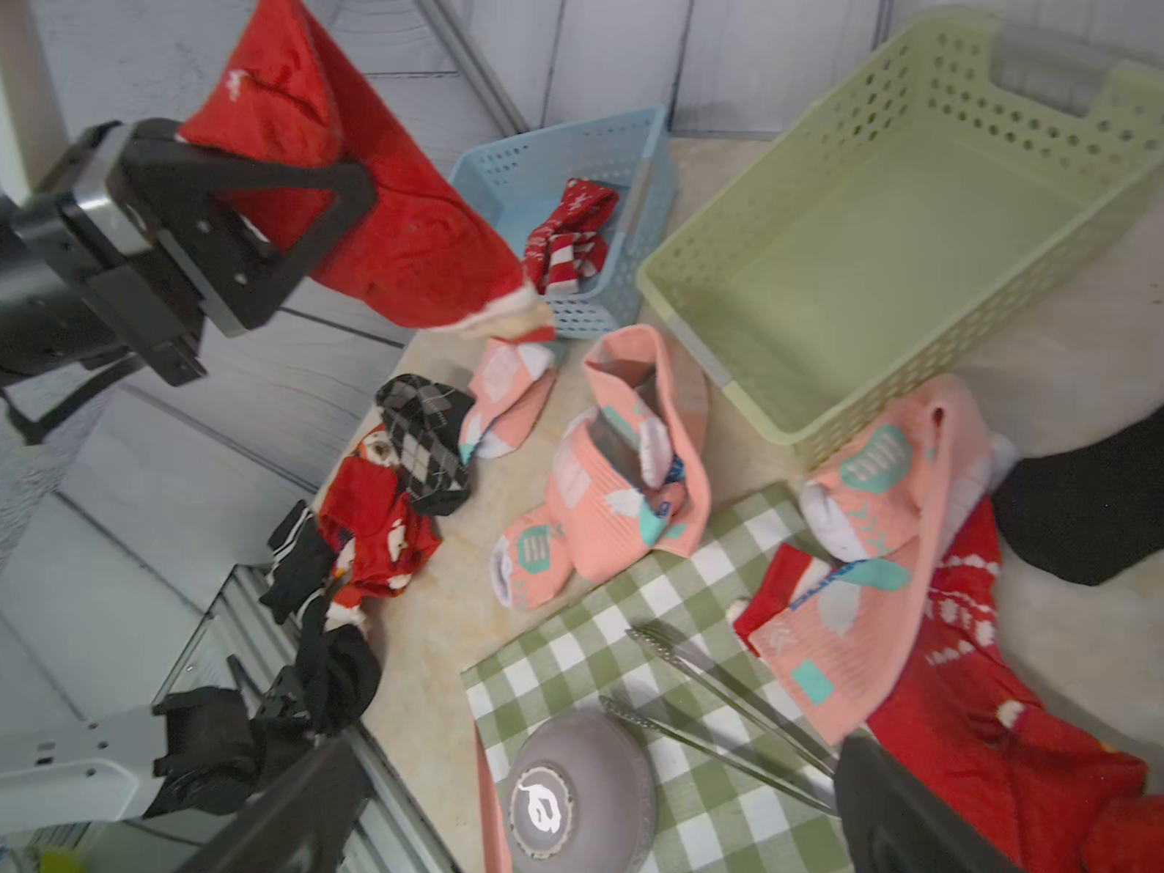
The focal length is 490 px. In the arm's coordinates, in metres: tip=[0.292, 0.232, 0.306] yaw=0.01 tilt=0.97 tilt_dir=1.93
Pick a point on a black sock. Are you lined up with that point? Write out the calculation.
Black sock: pixel (1099, 505)
Where the gripper would land if it went straight down: (796, 721)
Gap right in the image ≈ 0.186 m
Gap up in the image ≈ 0.109 m
Image right, in the arm's axes = (cos(yaw), sin(yaw)) = (cos(0.01), sin(0.01)) = (1.000, 0.010)
Image up, in the arm's axes = (-sin(yaw), cos(yaw)) = (-0.010, 1.000)
Move = gap right × image right + gap up × image up = 0.186 × (1.000, 0.010) + 0.109 × (-0.010, 1.000) = (0.185, 0.111) m
New position = tip + move = (0.292, 0.232) + (0.185, 0.111) = (0.477, 0.343) m
Length of the move = √(0.185² + 0.111²) = 0.216 m
Lined up (within 0.02 m)? 0.216 ≥ 0.02, so no
